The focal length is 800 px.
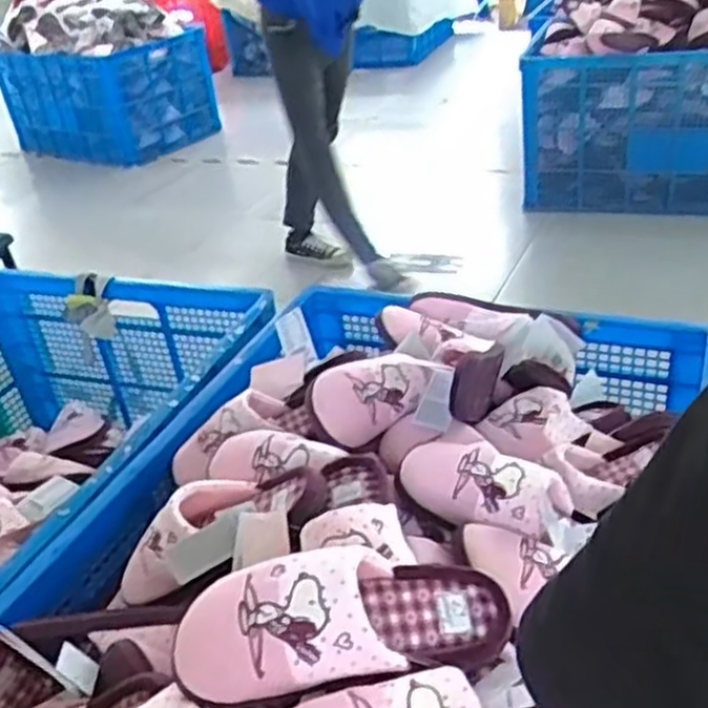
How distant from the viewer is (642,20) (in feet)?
8.327

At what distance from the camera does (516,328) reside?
44.78 inches

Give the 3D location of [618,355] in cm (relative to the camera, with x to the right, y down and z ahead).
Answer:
(39.3, 0.2, 118.5)

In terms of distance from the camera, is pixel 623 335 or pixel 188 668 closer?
pixel 188 668

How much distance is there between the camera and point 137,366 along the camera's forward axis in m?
1.561

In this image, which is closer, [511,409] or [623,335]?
[511,409]

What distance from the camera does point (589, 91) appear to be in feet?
8.396

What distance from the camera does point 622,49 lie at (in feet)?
8.067

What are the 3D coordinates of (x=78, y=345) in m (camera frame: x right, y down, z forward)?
(-0.540, -0.017, 1.568)

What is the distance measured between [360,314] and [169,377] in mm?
445

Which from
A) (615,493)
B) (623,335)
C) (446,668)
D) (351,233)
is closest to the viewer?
(446,668)

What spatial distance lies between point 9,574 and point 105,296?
2.319ft

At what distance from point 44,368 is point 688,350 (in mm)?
1226

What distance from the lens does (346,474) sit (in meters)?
0.810

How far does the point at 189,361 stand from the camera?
149.9 cm

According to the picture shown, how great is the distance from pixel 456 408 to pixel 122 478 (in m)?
0.426

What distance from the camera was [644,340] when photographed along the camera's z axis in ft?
3.754

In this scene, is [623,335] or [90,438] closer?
[623,335]

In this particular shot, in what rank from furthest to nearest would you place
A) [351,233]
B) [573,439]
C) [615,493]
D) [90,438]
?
1. [351,233]
2. [90,438]
3. [573,439]
4. [615,493]

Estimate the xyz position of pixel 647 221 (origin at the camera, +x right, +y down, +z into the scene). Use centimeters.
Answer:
(98.9, -44.8, 267.8)

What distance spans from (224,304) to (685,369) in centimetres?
76.2

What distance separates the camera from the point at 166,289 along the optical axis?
144.2 cm

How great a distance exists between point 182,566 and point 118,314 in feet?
2.681
